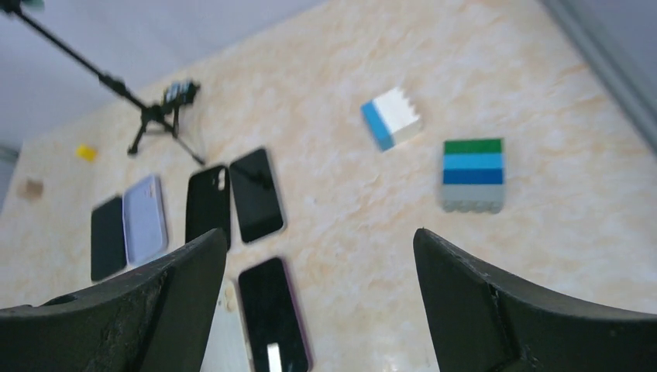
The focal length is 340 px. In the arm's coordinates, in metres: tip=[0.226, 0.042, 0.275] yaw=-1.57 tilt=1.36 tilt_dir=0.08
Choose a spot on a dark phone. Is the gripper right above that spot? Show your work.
Dark phone: at (208, 187)
Spot straight below the gripper: (408, 309)
Offset right in the picture ≈ -0.297 m
Offset up in the picture ≈ 0.198 m
Picture right, in the arm's axes = (cos(yaw), sin(yaw)) = (cos(-1.57), sin(-1.57)) = (0.001, -1.000)
Picture up, in the arm's axes = (-sin(yaw), cos(yaw)) = (1.000, 0.001)
Move = offset right × picture right + offset up × picture up = -0.297 × (0.001, -1.000) + 0.198 × (1.000, 0.001) = (0.198, 0.297) m
Target = tip + move = (0.226, 0.042) + (0.198, 0.297) = (0.424, 0.339) m
Distance to move = √(0.198² + 0.297²) = 0.357 m
Lined up (within 0.02 m)? 0.357 ≥ 0.02, so no
